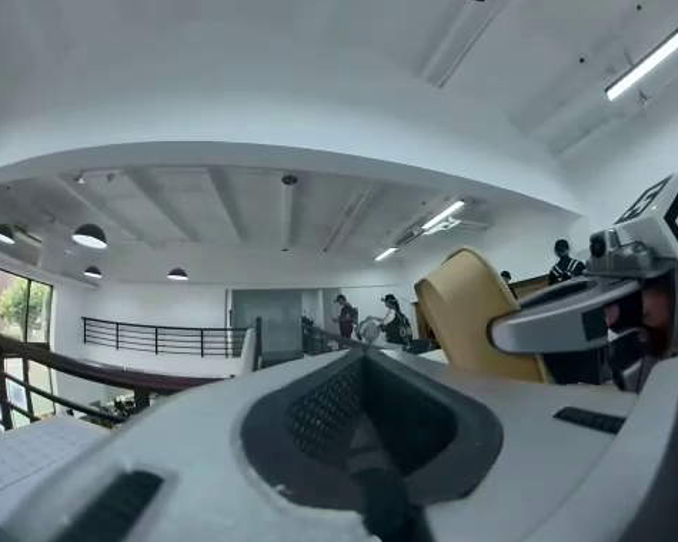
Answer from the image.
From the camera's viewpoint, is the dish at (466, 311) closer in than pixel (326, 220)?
Yes
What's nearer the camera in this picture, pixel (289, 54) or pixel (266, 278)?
Pixel (289, 54)
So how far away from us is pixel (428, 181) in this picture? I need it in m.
1.49 meters
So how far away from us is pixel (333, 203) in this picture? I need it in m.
4.59 meters
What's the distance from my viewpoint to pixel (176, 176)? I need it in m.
3.26 meters
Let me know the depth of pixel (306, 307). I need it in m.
7.16 meters
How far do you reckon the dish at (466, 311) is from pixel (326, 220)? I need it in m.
5.41 meters
